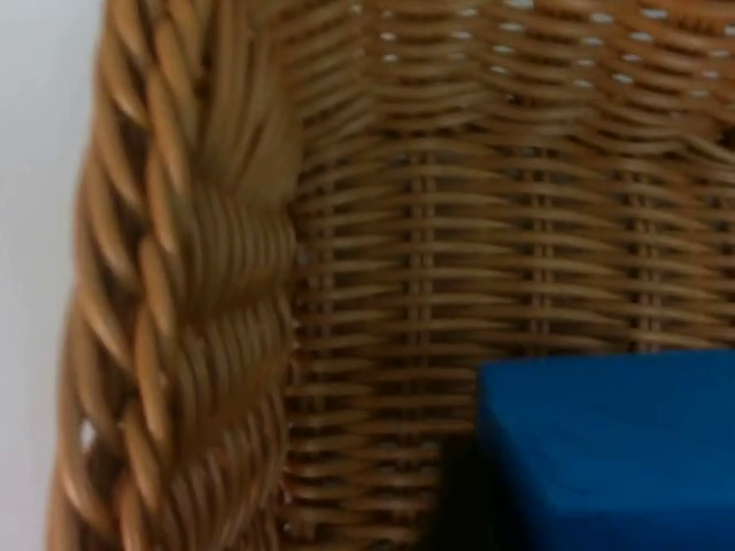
Measured from the camera, the point at (x=420, y=25) is 14.0 cm away.
Measured from the camera, the point at (x=565, y=155) is 16.2 cm away.
Measured from the camera, the point at (x=204, y=379) is 11.9 cm away.
Measured from the camera, the point at (x=154, y=429) is 10.5 cm away.
Measured from the camera, the point at (x=180, y=331) is 11.2 cm away.
Measured from the camera, the point at (x=116, y=486) is 10.4 cm away.
